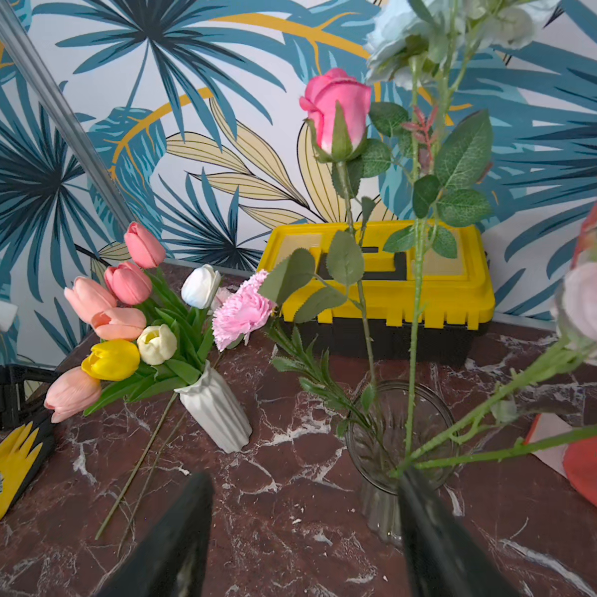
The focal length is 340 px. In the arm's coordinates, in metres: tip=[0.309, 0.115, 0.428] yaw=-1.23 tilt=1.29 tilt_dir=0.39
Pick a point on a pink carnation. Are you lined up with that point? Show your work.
Pink carnation: at (243, 312)
Going straight down, the gripper lands: below the picture
Offset right in the picture ≈ -0.057 m
Offset up in the picture ≈ 0.135 m
Picture right, in the arm's axes = (cos(yaw), sin(yaw)) = (cos(-1.23), sin(-1.23)) = (0.334, -0.942)
Picture up, in the arm's axes = (-sin(yaw), cos(yaw)) = (0.942, 0.334)
Move = offset right · picture right + offset up · picture up = -0.057 · (0.334, -0.942) + 0.135 · (0.942, 0.334) = (0.108, 0.099) m
Target = tip + move = (0.309, 0.115) + (0.108, 0.099) = (0.417, 0.214) m
Length of the move = √(0.108² + 0.099²) = 0.147 m
Lined up (within 0.02 m)? 0.147 ≥ 0.02, so no
